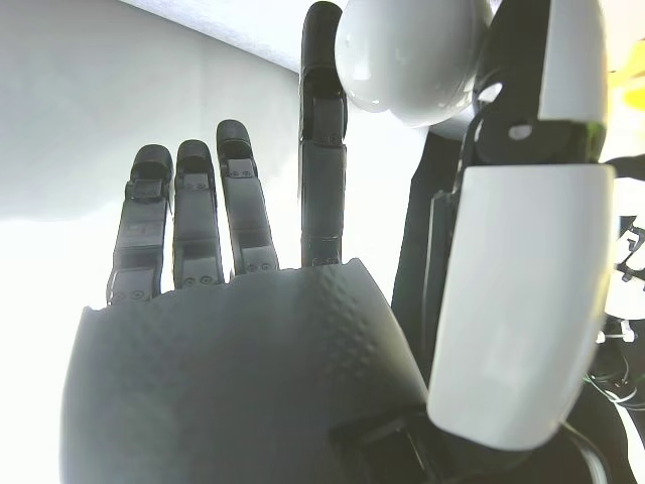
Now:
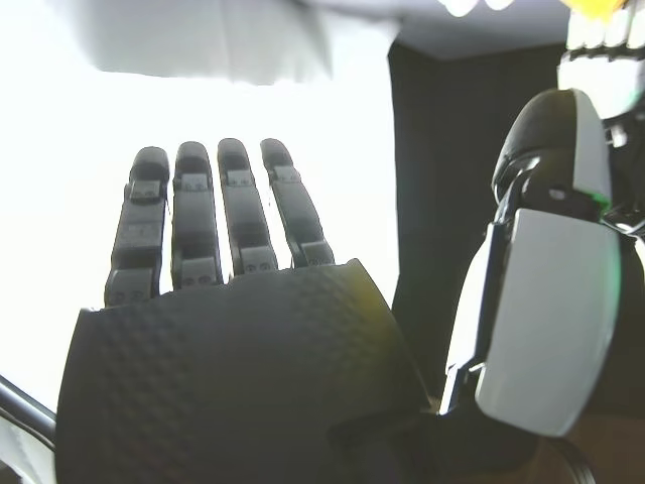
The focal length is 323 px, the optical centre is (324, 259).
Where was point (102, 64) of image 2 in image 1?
out of view
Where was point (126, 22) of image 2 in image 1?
[10, 123]
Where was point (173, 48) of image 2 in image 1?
[102, 163]
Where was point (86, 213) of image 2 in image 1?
out of view
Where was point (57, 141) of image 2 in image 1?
out of view
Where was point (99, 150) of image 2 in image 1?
out of view
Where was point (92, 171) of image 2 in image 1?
out of view
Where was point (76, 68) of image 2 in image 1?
out of view
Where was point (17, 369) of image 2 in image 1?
out of view
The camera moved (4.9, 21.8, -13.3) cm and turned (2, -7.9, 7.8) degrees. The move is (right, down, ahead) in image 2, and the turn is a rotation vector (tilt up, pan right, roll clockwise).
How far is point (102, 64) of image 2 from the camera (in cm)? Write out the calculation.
Match in image 1: out of view, so can't triangulate
Depth by eye ≈ 34.3 cm
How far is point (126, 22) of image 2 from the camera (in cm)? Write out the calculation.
Match in image 1: (10, 123)
Lens distortion: too large to triangulate
Depth by eye ≈ 34.6 cm
